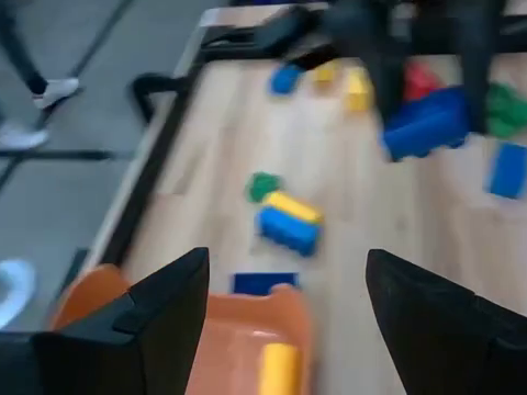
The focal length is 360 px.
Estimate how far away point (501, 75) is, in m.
0.508
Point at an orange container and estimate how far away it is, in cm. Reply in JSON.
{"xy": [249, 322], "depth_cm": 33.1}
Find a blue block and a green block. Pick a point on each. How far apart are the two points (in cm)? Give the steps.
Blue block: at (511, 175), depth ≈ 38.2 cm
Green block: at (265, 182), depth ≈ 41.8 cm
Gap in the image plane ≈ 26.6 cm
Depth gap = 41.8 - 38.2 = 3.6 cm
Straight-line distance = sqrt(gap in the image plane^2 + depth gap^2) = sqrt(26.6^2 + 3.6^2) = 26.8 cm
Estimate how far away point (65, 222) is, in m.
1.566
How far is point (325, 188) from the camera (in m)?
0.428
